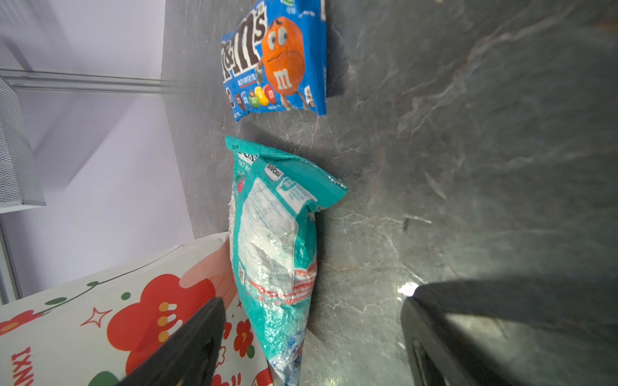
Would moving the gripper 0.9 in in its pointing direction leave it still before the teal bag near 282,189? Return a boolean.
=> True
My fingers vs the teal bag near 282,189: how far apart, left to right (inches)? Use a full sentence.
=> To line the gripper up with the teal bag near 282,189, it needs to move 0.6 in left.
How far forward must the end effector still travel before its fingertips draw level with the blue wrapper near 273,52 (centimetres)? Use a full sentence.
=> The approach depth from the fingertips to the blue wrapper near 273,52 is about 6.4 cm.
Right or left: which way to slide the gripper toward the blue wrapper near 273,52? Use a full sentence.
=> For alignment with the blue wrapper near 273,52, the direction of travel is left.
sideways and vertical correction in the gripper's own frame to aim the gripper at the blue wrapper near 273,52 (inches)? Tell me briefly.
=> Move the gripper 0.7 in left and 3.7 in up.
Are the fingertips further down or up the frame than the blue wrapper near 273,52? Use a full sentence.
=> The fingertips are further down in the frame.
